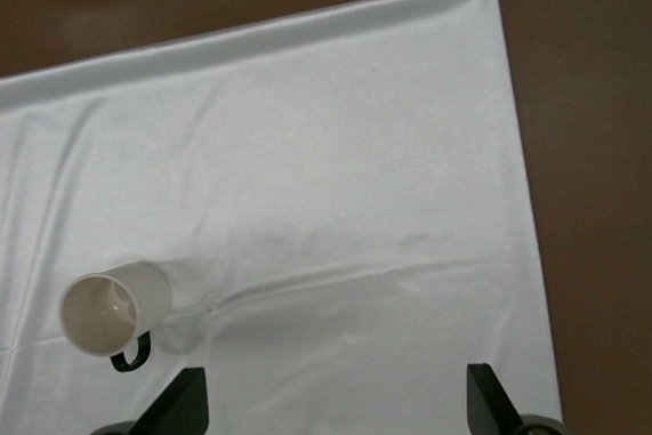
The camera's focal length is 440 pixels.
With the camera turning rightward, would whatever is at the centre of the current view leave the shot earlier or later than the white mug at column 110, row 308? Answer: later
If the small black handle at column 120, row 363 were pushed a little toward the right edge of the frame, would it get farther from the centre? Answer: no
